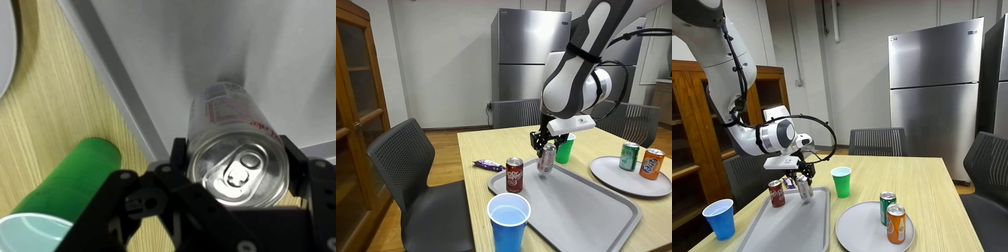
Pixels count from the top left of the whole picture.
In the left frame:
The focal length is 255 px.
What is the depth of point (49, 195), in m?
0.205
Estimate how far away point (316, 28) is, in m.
0.215
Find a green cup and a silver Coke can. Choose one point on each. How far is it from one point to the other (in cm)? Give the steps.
Green cup: at (72, 178), depth: about 22.8 cm
Silver Coke can: at (231, 108), depth: about 15.7 cm
Gap across the image: about 14.1 cm
Depth gap = 22.8 - 15.7 = 7.1 cm
Straight-line distance = sqrt(gap across the image^2 + depth gap^2) = sqrt(14.1^2 + 7.1^2) = 15.8 cm
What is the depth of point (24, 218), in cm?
23.5
